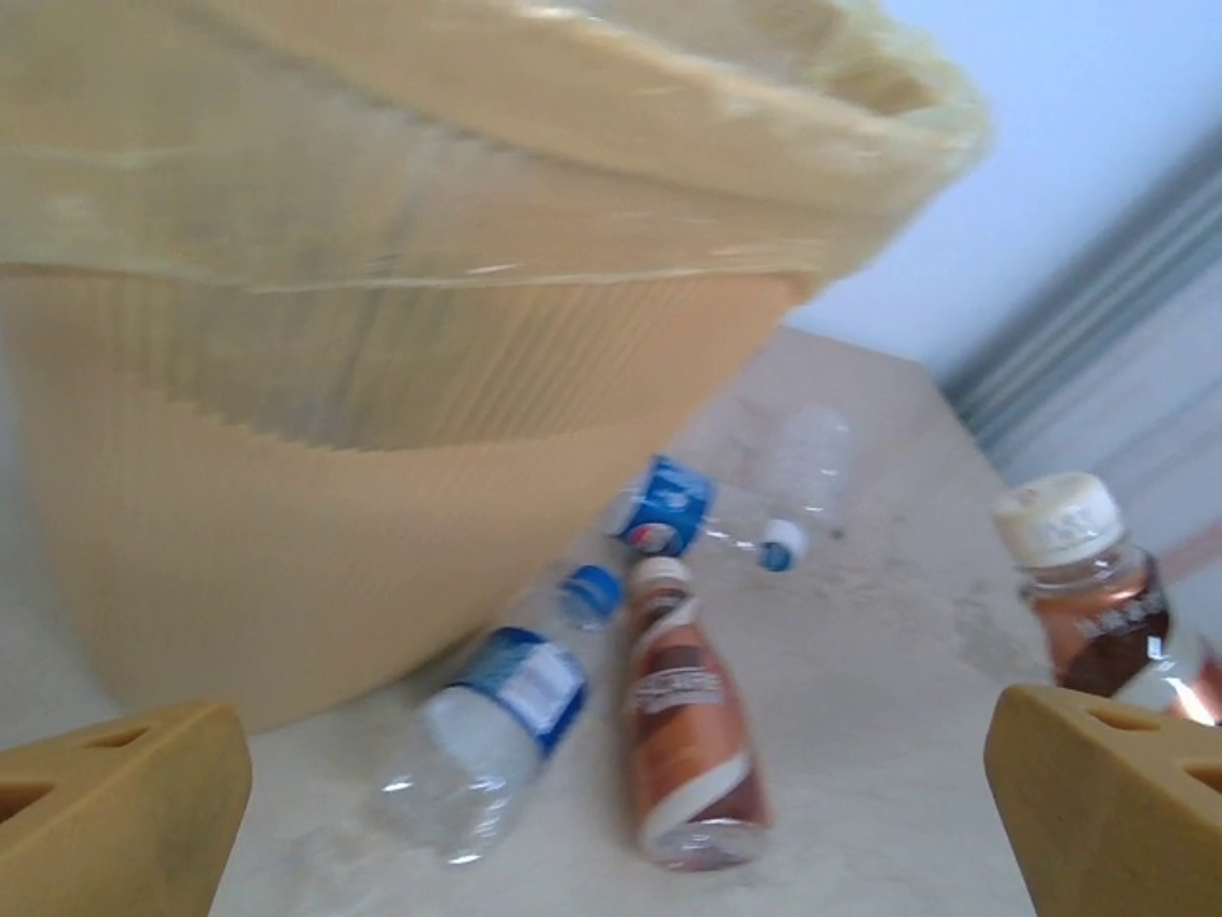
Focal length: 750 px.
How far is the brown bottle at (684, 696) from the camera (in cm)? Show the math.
Real span ≈ 5.7 cm
Opposite edges: (622, 713), (734, 683)
Span in pixels = √((734 - 622)² + (713 - 683)²) = 116 px
Distance from the camera = focal length × real span / span in pixels = 750 × 5.7 / 116 = 36.9 cm
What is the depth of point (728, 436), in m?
0.608
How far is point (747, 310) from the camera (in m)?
0.195
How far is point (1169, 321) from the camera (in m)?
0.743
